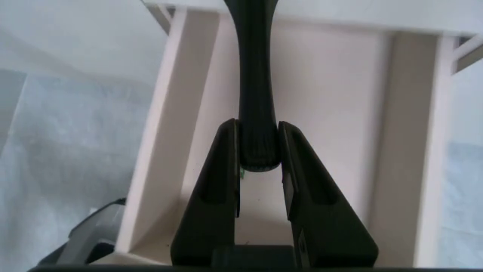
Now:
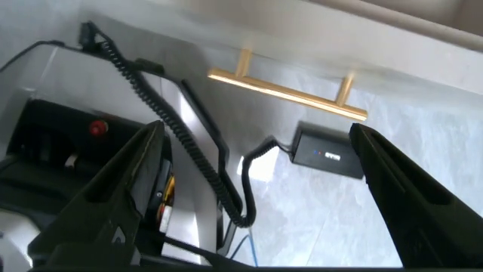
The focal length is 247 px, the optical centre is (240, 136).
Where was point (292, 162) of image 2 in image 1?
out of view
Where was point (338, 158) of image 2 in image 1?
out of view
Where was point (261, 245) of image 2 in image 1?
out of view
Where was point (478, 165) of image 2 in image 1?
out of view
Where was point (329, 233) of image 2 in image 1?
out of view
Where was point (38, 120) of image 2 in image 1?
out of view
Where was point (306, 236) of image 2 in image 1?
out of view
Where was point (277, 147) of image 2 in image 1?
out of view
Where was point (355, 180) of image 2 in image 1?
out of view
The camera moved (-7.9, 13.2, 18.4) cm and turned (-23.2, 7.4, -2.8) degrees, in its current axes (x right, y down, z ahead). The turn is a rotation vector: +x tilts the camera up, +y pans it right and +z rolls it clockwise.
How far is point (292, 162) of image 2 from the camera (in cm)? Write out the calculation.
In image 1: out of view, so can't triangulate
Depth ≈ 73.1 cm
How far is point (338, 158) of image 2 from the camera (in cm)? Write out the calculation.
In image 1: out of view, so can't triangulate
Depth ≈ 72.6 cm
